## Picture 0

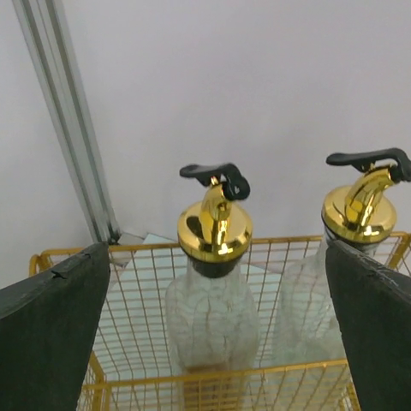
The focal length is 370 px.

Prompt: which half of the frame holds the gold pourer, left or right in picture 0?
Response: right

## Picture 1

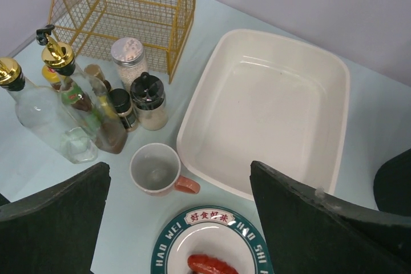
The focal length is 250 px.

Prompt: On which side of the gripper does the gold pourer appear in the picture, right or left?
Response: left

